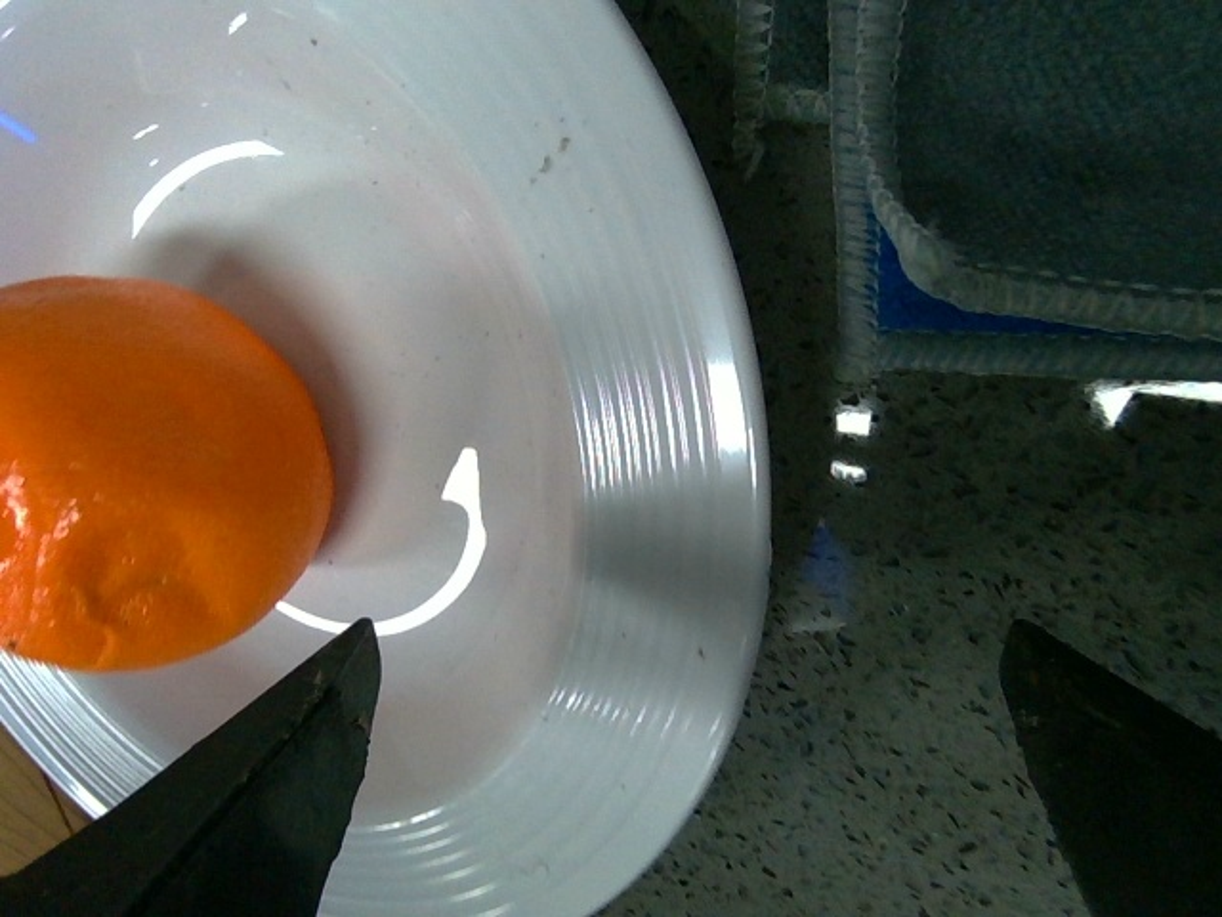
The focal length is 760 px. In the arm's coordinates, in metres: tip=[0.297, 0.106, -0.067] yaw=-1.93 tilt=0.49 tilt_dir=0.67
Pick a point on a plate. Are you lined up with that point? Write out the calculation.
Plate: pixel (447, 199)
Where the gripper would land: (688, 616)
Offset right in the image ≈ -0.049 m
Offset up in the image ≈ 0.056 m
Image right, in the arm's axes = (cos(yaw), sin(yaw)) = (cos(-1.93), sin(-1.93)) = (-0.352, -0.936)
Image up, in the arm's axes = (-sin(yaw), cos(yaw)) = (0.936, -0.352)
Move = offset right × image right + offset up × image up = -0.049 × (-0.352, -0.936) + 0.056 × (0.936, -0.352) = (0.070, 0.026) m
Goal = tip + move = (0.297, 0.106) + (0.070, 0.026) = (0.367, 0.132) m
Distance to move = √(0.070² + 0.026²) = 0.075 m
Lined up (within 0.02 m)? 0.075 ≥ 0.02, so no
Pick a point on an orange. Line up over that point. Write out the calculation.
Orange: pixel (167, 469)
Where the gripper would land: (688, 616)
Offset right in the image ≈ -0.078 m
Offset up in the image ≈ 0.015 m
Image right, in the arm's axes = (cos(yaw), sin(yaw)) = (cos(-1.93), sin(-1.93)) = (-0.352, -0.936)
Image up, in the arm's axes = (-sin(yaw), cos(yaw)) = (0.936, -0.352)
Move = offset right × image right + offset up × image up = -0.078 × (-0.352, -0.936) + 0.015 × (0.936, -0.352) = (0.041, 0.068) m
Goal = tip + move = (0.297, 0.106) + (0.041, 0.068) = (0.338, 0.174) m
Distance to move = √(0.041² + 0.068²) = 0.079 m
Lined up before moving (within 0.02 m)? 0.079 ≥ 0.02, so no
